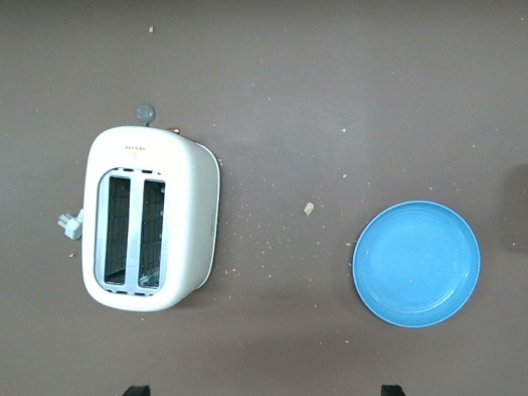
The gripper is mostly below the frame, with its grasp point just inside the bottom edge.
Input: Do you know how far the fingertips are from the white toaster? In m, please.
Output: 0.373
